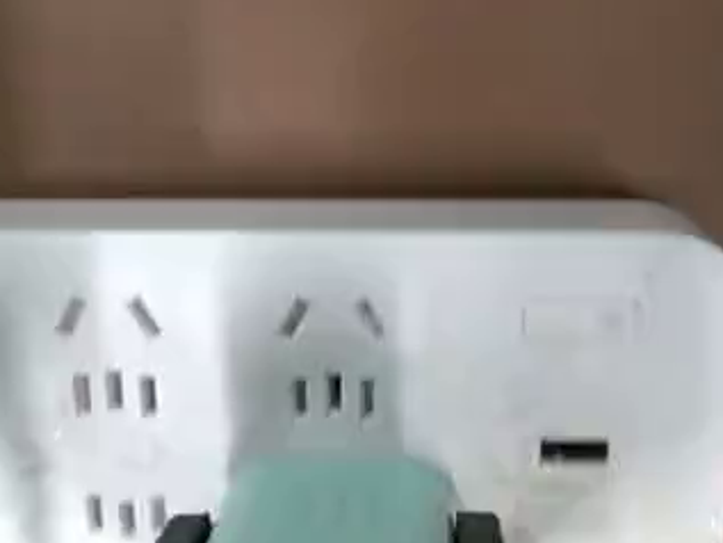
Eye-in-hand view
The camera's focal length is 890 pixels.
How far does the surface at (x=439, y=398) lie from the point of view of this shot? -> 16.0 cm.
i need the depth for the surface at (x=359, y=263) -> 15.5 cm.
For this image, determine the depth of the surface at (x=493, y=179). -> 17.8 cm.
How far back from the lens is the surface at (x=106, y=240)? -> 15.9 cm.
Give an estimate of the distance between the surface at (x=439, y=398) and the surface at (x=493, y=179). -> 4.7 cm.
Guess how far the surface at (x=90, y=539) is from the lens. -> 17.5 cm.
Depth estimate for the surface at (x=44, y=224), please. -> 16.5 cm.
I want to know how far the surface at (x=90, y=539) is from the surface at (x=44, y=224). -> 6.2 cm.
